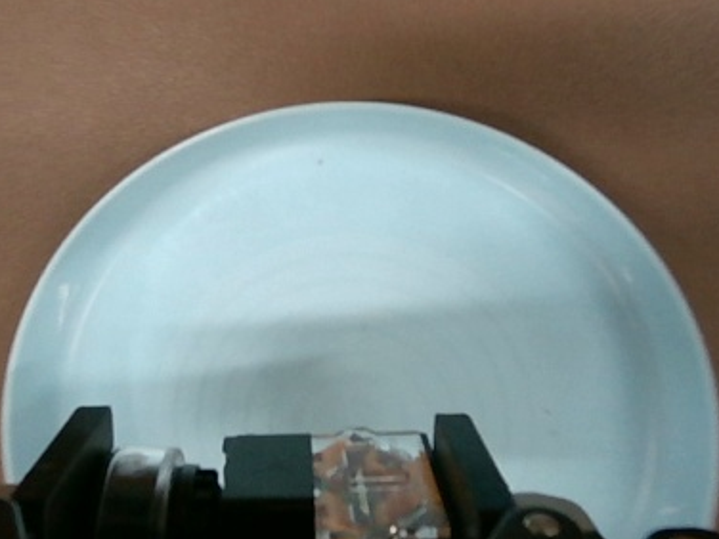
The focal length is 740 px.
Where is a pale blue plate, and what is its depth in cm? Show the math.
Position in the image: (354, 255)
Edge pixels: (44, 273), (701, 348)
Size in pixels = √((701 - 44)² + (348 - 273)²) = 661 px
Actual size ≈ 16.7 cm
Distance = focal length · actual size / size in pixels = 740 · 16.7 / 661 = 18.7 cm
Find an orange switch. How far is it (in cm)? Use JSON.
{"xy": [333, 505], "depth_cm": 13.5}
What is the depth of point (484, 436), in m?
0.20
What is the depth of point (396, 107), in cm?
17.9
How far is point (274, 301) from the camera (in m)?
0.20
